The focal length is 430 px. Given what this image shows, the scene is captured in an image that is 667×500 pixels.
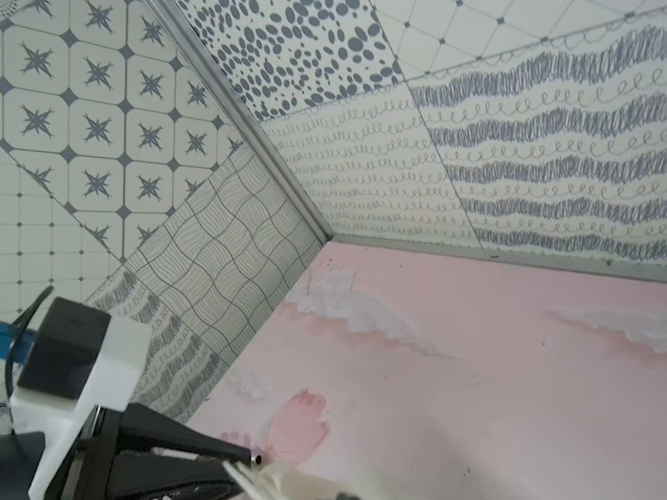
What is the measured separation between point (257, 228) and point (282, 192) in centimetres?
9.3

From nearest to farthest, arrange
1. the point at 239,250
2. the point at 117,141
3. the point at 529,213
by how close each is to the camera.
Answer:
the point at 529,213 < the point at 117,141 < the point at 239,250

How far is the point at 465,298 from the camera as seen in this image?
60.9 cm

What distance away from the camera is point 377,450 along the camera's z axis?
515 mm

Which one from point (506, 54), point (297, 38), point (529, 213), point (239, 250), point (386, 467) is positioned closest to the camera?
point (506, 54)

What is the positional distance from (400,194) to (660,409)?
0.440 meters

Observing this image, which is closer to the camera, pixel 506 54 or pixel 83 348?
pixel 83 348

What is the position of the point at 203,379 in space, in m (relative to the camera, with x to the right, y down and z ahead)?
(-0.258, 0.240, 0.843)

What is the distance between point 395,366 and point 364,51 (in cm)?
38.6

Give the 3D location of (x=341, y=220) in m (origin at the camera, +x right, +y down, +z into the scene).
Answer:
(0.017, -0.057, 0.915)

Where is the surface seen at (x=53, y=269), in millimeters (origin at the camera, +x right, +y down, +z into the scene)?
(-440, 29, 673)

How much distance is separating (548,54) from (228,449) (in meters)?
0.421

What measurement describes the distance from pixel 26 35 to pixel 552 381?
817mm

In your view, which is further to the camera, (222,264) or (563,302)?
(222,264)

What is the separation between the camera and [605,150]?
444 mm

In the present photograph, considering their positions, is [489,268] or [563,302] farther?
[489,268]

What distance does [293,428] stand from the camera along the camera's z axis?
24.28 inches

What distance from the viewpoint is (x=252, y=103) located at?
807mm

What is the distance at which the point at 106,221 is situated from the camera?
717 mm

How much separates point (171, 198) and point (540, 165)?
59.8 cm

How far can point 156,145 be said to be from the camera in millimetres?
762

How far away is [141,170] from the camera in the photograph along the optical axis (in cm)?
74.9

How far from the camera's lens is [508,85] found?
464mm
